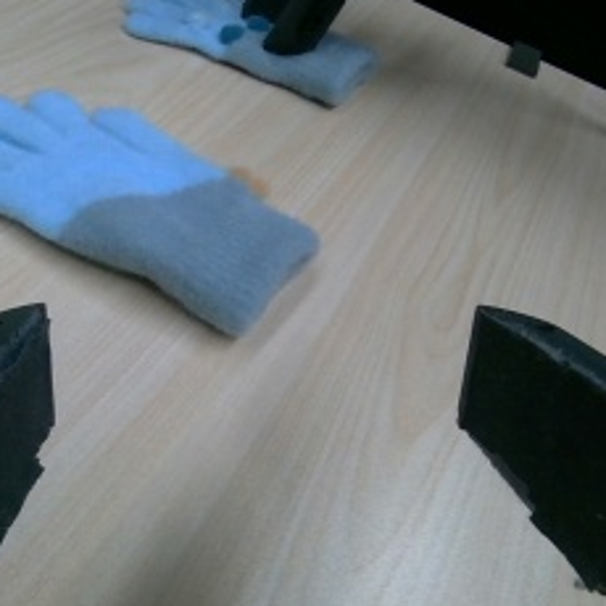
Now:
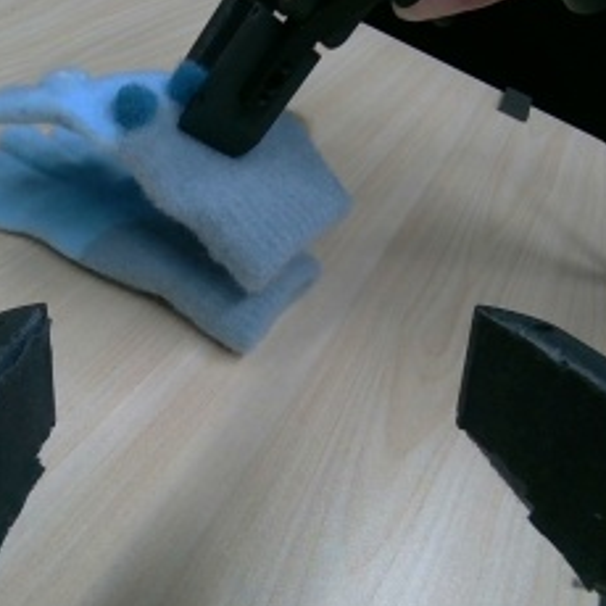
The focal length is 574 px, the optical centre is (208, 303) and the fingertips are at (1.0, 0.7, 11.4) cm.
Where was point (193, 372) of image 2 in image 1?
[183, 358]
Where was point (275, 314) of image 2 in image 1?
[270, 293]
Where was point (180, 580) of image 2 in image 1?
[173, 587]
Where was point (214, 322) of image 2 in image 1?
[205, 304]
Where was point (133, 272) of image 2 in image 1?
[115, 252]
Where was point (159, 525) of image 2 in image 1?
[149, 526]
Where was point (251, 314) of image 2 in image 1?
[244, 294]
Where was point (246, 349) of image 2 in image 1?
[240, 331]
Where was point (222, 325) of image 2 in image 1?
[214, 306]
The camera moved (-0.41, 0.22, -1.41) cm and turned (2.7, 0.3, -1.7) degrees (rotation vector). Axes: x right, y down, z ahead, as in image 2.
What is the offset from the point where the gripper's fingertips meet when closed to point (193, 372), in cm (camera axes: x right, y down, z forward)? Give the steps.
Same point in image 1: (183, 358)
Lens distortion: small
Corrected for the turn = (183, 358) rotated by (-2.7, -0.3, 1.7) degrees = (178, 385)
Parallax in x = 178 - 193 = -15 px
Pixels from centre = 178 - 208 = -30 px
Depth = (focal length × move right - pixels from centre × move ahead) / parallax = (574 × (-0.41) - (-30) × (-1.41)) / (-15) = (-235.34 - 42.3) / (-15) = -277.64 / (-15) = 18.5 cm
Right of the camera = (x - centre x) × depth / focal length = (193 - 208) × 18.5 / 574 = -0.5 cm
Down from the camera = (y - centre y) × depth / focal length = (372 - 303) × 18.5 / 574 = 2.2 cm
Offset = (right, down, depth) - fingertips = (-0.5, 2.2, 18.5) - (1.0, 0.7, 11.4) = (-1.5, 1.5, 7.1) cm
Would the fingertips close on that exact spot? no
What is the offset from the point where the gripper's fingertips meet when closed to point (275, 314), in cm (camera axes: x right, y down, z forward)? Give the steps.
Same point in image 1: (270, 293)
Lens distortion: small
Corrected for the turn = (270, 293) rotated by (-2.7, -0.3, 1.7) degrees = (267, 322)
Parallax in x = 267 - 275 = -8 px, too small to triangulate
Estimated depth ≈ 19.3 cm
Right of the camera = (x - centre x) × depth / focal length = (275 - 208) × 19.3 / 574 = 2.3 cm
Down from the camera = (y - centre y) × depth / focal length = (314 - 303) × 19.3 / 574 = 0.4 cm
Offset = (right, down, depth) - fingertips = (2.3, 0.4, 19.3) - (1.0, 0.7, 11.4) = (1.3, -0.3, 7.9) cm
Would the fingertips close on that exact spot? no
